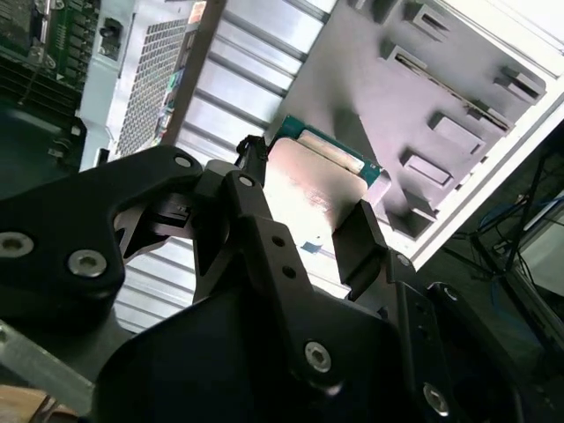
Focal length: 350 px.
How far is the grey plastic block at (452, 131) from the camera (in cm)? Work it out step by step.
Real size ≈ 6.0 cm
Edges: (432, 118), (479, 149)
Size in pixels = sqrt((479 - 432)^2 + (149 - 118)^2) = 56 px
Depth = focal length * real size / size in pixels = 350 * 6.0 / 56 = 37.5 cm
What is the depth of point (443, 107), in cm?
35.0
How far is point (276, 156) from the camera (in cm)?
14.1
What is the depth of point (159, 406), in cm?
5.2
